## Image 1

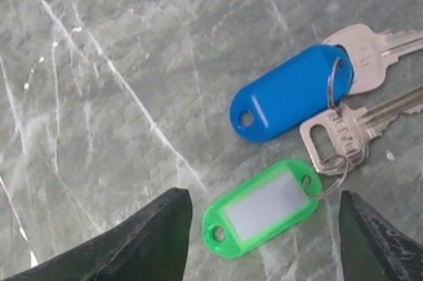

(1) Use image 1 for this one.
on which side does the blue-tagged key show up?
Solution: right
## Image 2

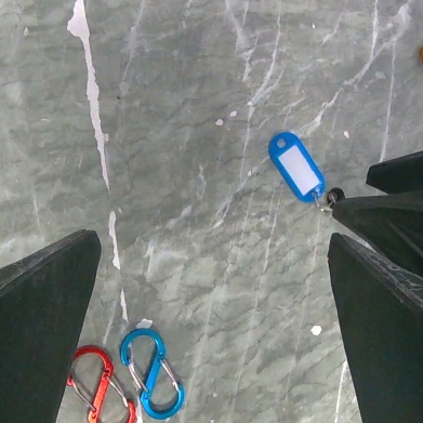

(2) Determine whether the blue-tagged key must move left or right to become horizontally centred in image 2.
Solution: left
